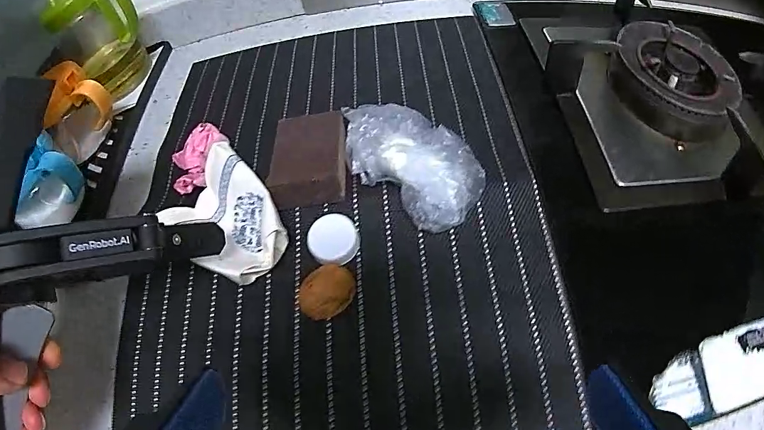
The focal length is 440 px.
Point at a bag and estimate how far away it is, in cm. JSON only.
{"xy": [247, 226], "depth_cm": 27.4}
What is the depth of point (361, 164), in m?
0.283
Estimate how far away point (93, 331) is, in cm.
26.8
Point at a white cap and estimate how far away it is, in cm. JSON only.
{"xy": [333, 239], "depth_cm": 27.0}
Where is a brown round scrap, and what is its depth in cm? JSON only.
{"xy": [326, 291], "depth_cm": 25.4}
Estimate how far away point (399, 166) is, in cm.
26.9
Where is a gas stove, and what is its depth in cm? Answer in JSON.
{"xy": [666, 83], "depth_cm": 28.0}
